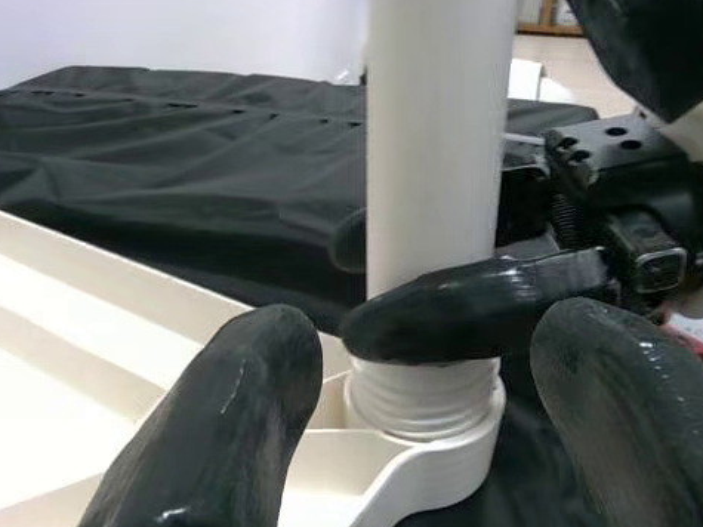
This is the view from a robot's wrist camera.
Does the surface at (490, 91) or the surface at (5, 185) sit farther from the camera? Format: JSON
=> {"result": "surface at (5, 185)"}
Give the depth of the surface at (419, 246) relative to the camera. (in cm) Format: JSON
=> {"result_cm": 16.9}
What's the distance from my viewpoint to the surface at (614, 401)? (in cm) Format: JSON
=> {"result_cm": 7.2}
Farther one, the surface at (344, 393) or the surface at (79, 319)? Format: JSON
=> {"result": "surface at (79, 319)"}
From where this photo was taken, how far away is the surface at (449, 27)? (in cm) Format: JSON
=> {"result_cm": 14.6}
How far is the surface at (79, 319) from the surface at (449, 27)? (in cm) Format: JSON
=> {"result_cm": 19.9}
The surface at (490, 91) to the surface at (344, 393), how far? (in cm) Format: JSON
=> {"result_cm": 10.6}
